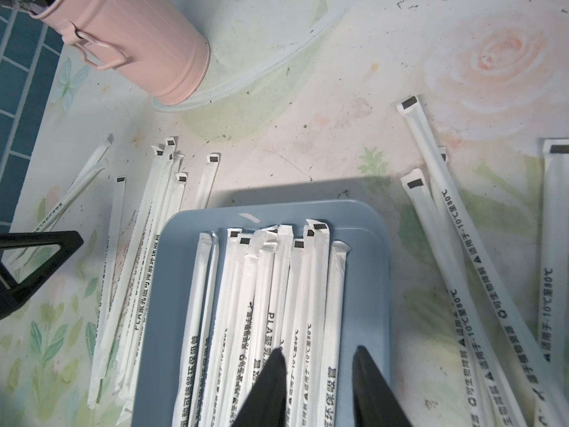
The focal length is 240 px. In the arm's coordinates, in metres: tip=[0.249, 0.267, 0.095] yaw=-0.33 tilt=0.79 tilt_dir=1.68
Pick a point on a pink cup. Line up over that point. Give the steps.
Pink cup: at (129, 27)
Spot straight below the gripper: (360, 323)
Gap right in the image ≈ -0.182 m
Gap up in the image ≈ 0.233 m
Image right, in the arm's axes = (cos(yaw), sin(yaw)) = (cos(-0.33), sin(-0.33)) = (0.946, -0.324)
Image up, in the arm's axes = (-sin(yaw), cos(yaw)) = (0.324, 0.946)
Move = gap right · image right + gap up · image up = -0.182 · (0.946, -0.324) + 0.233 · (0.324, 0.946) = (-0.097, 0.279) m
Goal = tip + move = (0.249, 0.267) + (-0.097, 0.279) = (0.152, 0.546) m
Distance to move = √((-0.097)² + 0.279²) = 0.295 m
Lined up already (within 0.02 m)? 0.295 ≥ 0.02, so no
